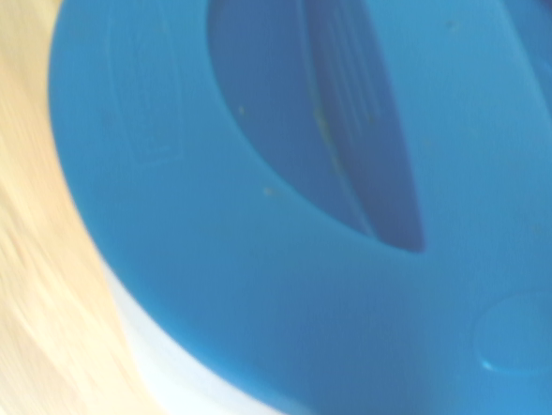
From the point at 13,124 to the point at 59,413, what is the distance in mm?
260

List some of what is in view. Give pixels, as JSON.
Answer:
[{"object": "blue lid", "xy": [316, 176]}]

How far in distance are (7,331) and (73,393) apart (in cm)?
8.3

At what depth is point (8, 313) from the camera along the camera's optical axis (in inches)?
19.03

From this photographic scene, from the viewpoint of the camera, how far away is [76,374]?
1.690 ft

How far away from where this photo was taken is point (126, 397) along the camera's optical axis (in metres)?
0.537

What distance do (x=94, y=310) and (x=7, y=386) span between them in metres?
0.096

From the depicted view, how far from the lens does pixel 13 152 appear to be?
0.453 meters

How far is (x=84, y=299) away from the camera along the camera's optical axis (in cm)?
50.2

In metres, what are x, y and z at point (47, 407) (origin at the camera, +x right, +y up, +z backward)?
(-0.204, -0.179, -0.513)

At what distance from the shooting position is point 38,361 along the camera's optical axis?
0.501 meters

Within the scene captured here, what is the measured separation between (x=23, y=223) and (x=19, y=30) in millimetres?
153

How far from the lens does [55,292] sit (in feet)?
1.613

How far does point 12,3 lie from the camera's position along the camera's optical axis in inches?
16.81

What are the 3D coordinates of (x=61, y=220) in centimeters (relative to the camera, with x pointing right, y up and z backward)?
(-18.0, -1.1, -47.9)
